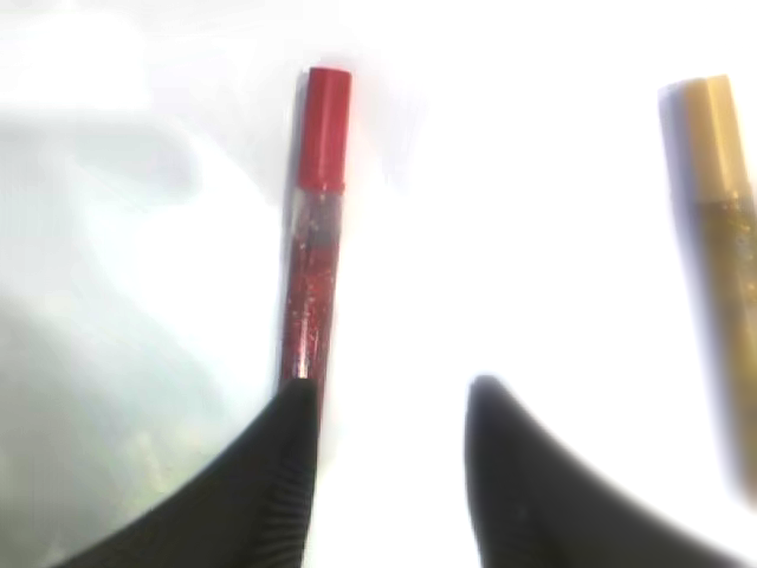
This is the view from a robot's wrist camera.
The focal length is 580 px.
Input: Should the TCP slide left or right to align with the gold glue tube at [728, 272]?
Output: Right for the gold glue tube at [728, 272].
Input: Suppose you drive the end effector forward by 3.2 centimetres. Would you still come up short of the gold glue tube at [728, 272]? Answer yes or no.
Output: Yes.
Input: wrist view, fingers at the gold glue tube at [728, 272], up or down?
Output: Move up in the image.
